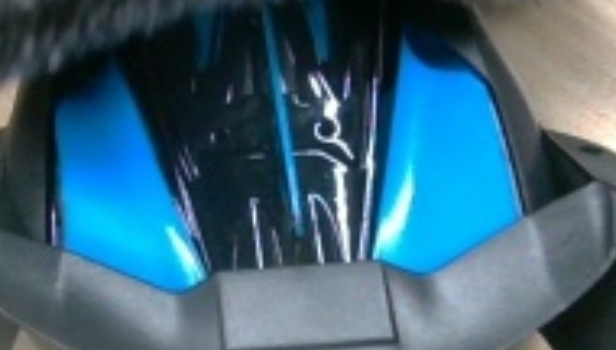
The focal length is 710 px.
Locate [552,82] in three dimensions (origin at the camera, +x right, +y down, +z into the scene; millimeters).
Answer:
(42, -16, 128)

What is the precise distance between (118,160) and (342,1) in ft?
0.102

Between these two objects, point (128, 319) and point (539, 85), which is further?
point (539, 85)

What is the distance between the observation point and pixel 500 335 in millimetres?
65

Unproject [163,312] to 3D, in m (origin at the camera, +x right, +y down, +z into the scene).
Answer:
(-0.013, 0.012, 0.061)

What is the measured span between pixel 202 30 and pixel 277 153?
0.65 inches

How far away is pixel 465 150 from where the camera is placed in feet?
0.246

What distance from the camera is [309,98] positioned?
74 mm

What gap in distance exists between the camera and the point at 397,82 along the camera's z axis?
0.256ft

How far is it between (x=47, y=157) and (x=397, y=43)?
1.58 inches

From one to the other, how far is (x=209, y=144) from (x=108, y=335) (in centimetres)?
2.2

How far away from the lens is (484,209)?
0.072m

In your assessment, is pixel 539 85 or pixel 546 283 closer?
pixel 546 283

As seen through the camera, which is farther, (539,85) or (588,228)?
(539,85)

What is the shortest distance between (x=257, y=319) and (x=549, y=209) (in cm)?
3.1

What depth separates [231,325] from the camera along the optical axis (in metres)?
0.060

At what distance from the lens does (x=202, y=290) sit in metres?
0.062

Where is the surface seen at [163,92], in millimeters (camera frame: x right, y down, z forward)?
(-15, -9, 73)

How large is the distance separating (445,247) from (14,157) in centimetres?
4.4

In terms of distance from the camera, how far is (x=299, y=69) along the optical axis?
0.247 ft

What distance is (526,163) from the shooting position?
3.01 inches
